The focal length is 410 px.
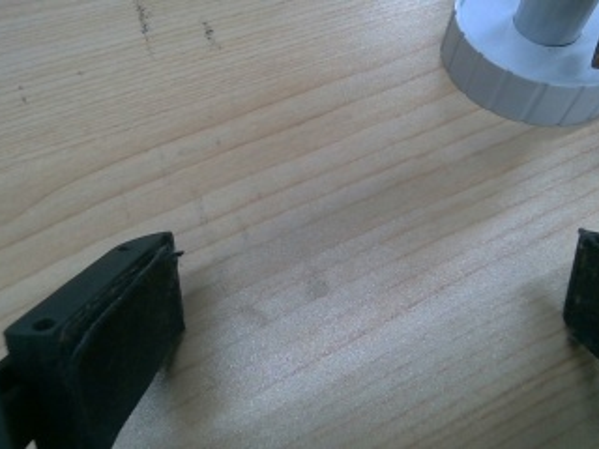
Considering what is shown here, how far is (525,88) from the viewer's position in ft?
0.35

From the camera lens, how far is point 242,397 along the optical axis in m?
0.09

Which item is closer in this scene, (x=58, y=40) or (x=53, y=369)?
(x=53, y=369)

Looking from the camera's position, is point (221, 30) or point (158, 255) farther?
point (221, 30)

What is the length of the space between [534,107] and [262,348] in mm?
99

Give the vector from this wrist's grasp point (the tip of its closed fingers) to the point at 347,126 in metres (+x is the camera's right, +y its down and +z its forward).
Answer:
(-0.003, -0.037, 0.008)

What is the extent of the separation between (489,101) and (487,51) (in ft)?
0.05

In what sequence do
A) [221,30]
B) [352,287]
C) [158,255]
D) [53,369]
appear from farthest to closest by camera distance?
[221,30] > [352,287] > [158,255] > [53,369]

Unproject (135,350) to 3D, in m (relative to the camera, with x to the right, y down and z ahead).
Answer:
(-0.027, 0.021, 0.070)

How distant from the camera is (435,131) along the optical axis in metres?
0.12

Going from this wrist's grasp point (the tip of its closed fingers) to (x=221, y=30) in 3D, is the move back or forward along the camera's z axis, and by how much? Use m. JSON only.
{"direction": "forward", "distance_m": 0.031}

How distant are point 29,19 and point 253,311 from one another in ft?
0.46

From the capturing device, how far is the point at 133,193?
115 millimetres

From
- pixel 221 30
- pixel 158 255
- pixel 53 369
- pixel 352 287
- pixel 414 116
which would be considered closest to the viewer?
pixel 53 369

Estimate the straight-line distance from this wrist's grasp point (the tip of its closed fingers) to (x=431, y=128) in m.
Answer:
0.04

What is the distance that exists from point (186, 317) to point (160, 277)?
24 millimetres

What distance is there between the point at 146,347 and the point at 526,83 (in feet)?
0.37

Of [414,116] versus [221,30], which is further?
[221,30]

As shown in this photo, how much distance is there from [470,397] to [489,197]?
52mm

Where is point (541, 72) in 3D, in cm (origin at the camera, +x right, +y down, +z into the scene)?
(6.7, -4.2, 10.7)

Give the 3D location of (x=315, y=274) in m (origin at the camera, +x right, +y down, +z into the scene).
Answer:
(0.004, 0.012, 0.100)

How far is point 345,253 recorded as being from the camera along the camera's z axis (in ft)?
0.34

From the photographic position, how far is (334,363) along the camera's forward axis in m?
0.09

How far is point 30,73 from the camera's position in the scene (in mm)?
140

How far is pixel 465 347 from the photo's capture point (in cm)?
9.0

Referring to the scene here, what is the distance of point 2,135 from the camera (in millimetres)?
128

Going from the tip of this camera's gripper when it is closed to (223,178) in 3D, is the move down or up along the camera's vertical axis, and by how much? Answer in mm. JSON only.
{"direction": "up", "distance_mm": 20}
